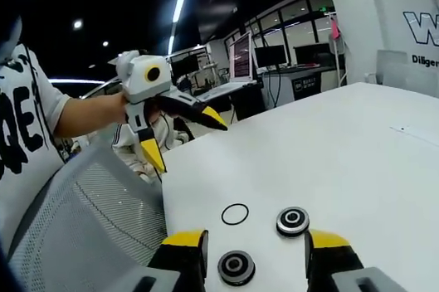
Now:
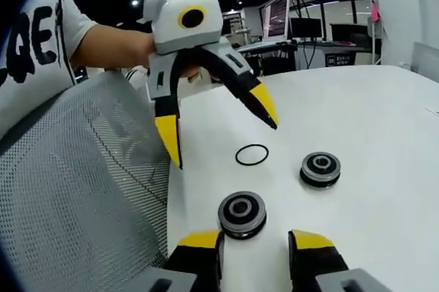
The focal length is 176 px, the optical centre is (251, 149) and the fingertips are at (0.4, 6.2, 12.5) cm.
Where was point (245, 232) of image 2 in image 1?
[240, 281]
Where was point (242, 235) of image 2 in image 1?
[238, 283]
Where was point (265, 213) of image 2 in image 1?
[254, 265]
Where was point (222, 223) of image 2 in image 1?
[222, 276]
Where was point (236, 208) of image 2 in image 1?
[231, 265]
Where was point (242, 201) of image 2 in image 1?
[235, 259]
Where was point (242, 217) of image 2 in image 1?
[236, 271]
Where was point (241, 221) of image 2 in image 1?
[235, 274]
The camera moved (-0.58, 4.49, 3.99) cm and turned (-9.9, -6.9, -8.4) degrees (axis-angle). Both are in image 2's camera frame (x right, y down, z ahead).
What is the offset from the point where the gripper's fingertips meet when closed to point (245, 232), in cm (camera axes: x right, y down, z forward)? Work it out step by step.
Same point in image 1: (240, 281)
Lens distortion: too large to triangulate
Depth: about 13.1 cm
Right of the camera: about -0.5 cm
Down from the camera: about 6.8 cm
Offset = (right, down, depth) - fingertips = (-0.5, 6.8, 13.1) - (0.4, 6.2, 12.5) = (-0.9, 0.6, 0.6) cm
Would the fingertips close on that exact spot? maybe
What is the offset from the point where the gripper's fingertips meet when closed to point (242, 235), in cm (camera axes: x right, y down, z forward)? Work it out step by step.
Same point in image 1: (238, 283)
Lens distortion: too large to triangulate
Depth: about 13.2 cm
Right of the camera: about -0.7 cm
Down from the camera: about 7.1 cm
Offset = (right, down, depth) - fingertips = (-0.7, 7.1, 13.2) - (0.4, 6.2, 12.5) = (-1.1, 0.9, 0.7) cm
Would the fingertips close on that exact spot? maybe
